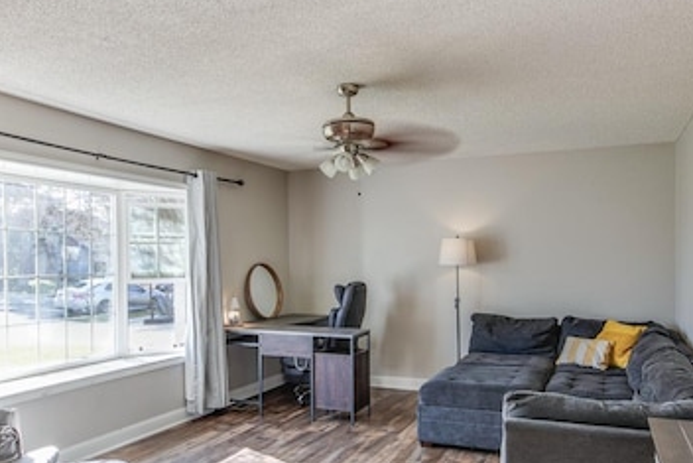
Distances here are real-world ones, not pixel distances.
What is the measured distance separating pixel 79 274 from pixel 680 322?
4.93 metres

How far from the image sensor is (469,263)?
5415 millimetres

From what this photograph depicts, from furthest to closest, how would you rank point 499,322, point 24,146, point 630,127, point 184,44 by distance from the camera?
point 499,322, point 630,127, point 24,146, point 184,44

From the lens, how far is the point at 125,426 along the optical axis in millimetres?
4294

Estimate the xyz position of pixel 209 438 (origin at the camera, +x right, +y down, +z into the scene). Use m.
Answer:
(-1.09, 1.66, 4.42)

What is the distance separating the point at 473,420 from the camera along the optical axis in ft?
13.1

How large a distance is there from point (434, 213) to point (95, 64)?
3.74m

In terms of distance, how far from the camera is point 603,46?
2851mm

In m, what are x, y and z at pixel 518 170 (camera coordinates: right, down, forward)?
(1.73, -0.60, 5.64)

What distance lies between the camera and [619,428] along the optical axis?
2068 mm

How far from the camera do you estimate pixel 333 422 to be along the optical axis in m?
4.82

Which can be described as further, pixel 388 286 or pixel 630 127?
pixel 388 286

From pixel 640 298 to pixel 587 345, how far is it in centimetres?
89

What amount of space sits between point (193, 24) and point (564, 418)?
7.52 feet

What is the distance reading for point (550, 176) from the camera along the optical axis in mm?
5520

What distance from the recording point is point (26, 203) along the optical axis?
396 centimetres

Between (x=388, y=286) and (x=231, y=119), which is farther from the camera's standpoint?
(x=388, y=286)

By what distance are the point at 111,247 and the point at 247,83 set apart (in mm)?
2023

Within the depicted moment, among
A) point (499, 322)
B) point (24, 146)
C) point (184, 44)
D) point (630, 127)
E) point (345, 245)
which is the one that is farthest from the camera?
point (345, 245)

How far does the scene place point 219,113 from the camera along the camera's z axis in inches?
160

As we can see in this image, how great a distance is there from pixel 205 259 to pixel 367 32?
9.47ft

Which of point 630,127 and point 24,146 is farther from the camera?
point 630,127

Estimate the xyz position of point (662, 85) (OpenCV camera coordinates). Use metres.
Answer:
(1.93, -0.88, 3.46)
